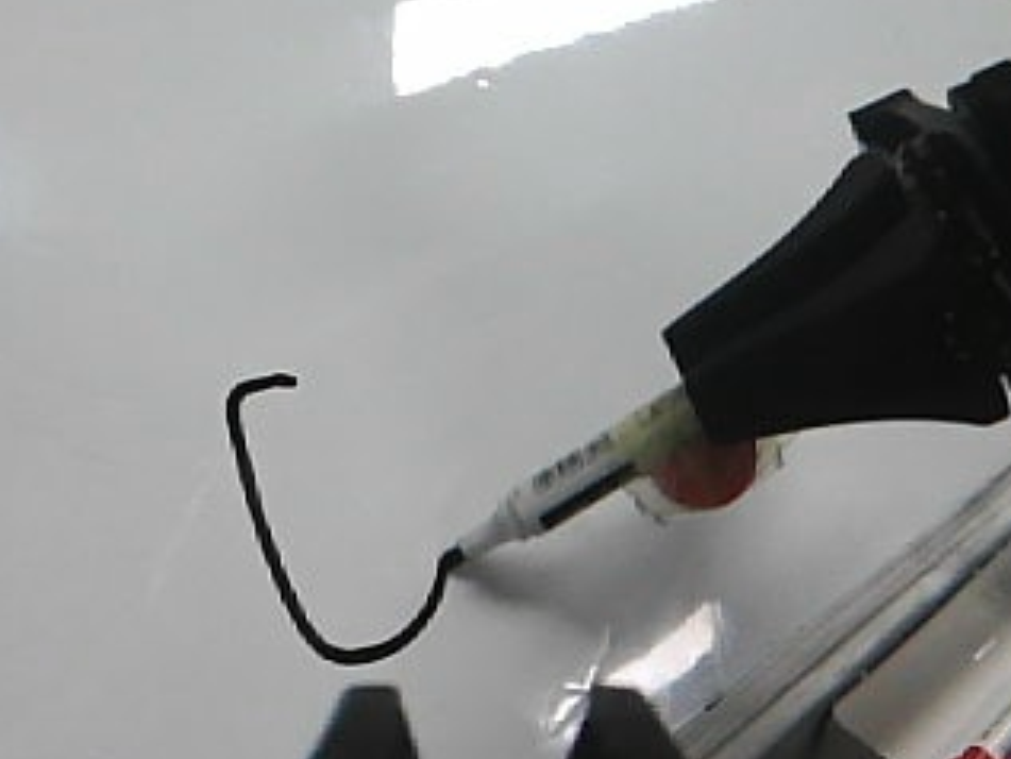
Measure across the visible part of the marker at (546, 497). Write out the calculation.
Actual span ≈ 7.4 cm
Endpoints: (459, 550), (695, 409)
Span in pixels = √((695 - 459)² + (550 - 409)²) = 275 px
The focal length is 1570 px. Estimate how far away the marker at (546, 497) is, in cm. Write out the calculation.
Distance = focal length × actual span / span in pixels = 1570 × 7.4 / 275 = 42.2 cm
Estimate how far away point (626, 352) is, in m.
0.484
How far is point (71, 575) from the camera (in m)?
0.341
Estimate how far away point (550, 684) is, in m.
0.409
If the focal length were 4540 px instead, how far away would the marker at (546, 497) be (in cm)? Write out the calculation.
Distance = focal length × actual span / span in pixels = 4540 × 7.4 / 275 = 122.2 cm
